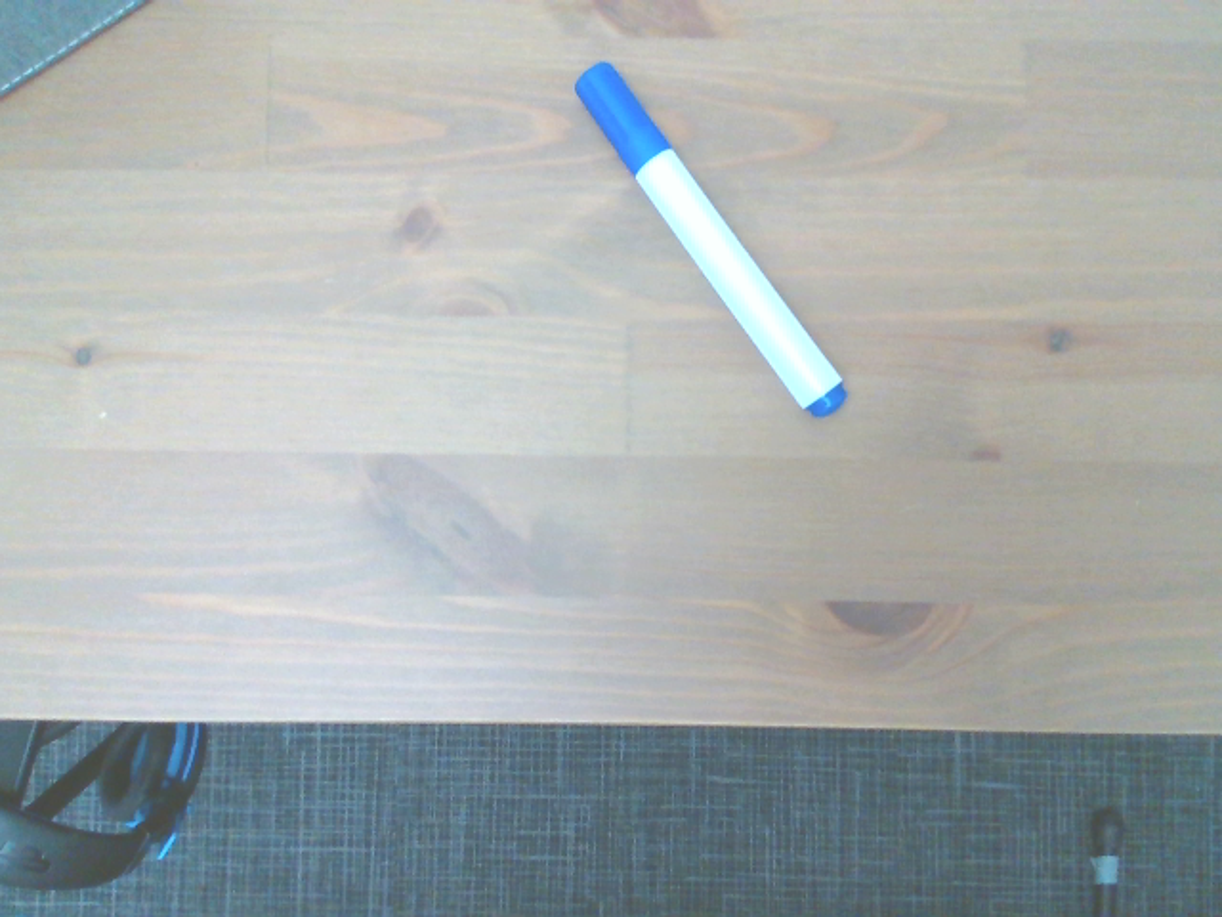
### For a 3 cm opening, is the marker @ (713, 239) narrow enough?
yes

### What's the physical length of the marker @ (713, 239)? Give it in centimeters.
13 cm

